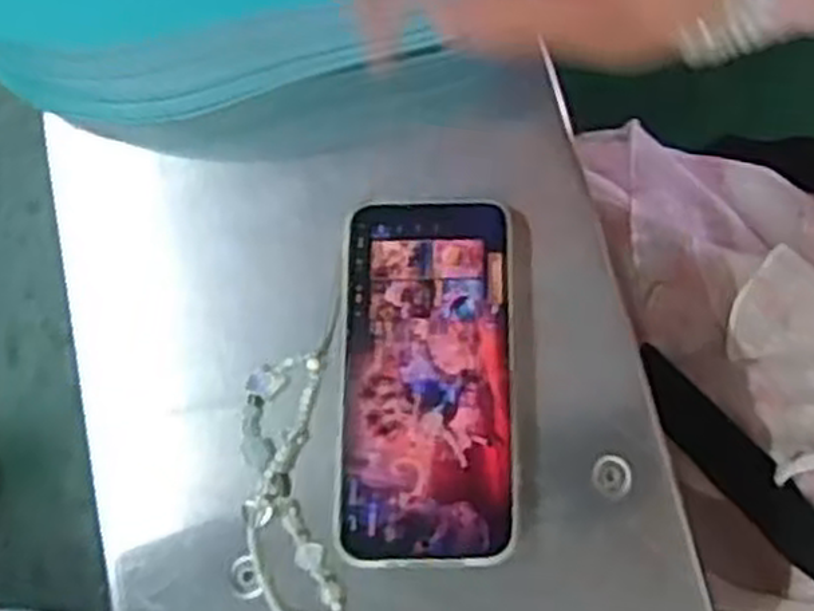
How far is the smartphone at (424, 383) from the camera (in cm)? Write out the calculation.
Edge pixels: (427, 204), (427, 561)
True size across the view ≈ 15.3 cm
Apparent size = 561 − 204 = 357 px
Focal length ≈ 990 px
Depth = focal length × true size / apparent size = 990 × 15.3 / 357 = 42.4 cm
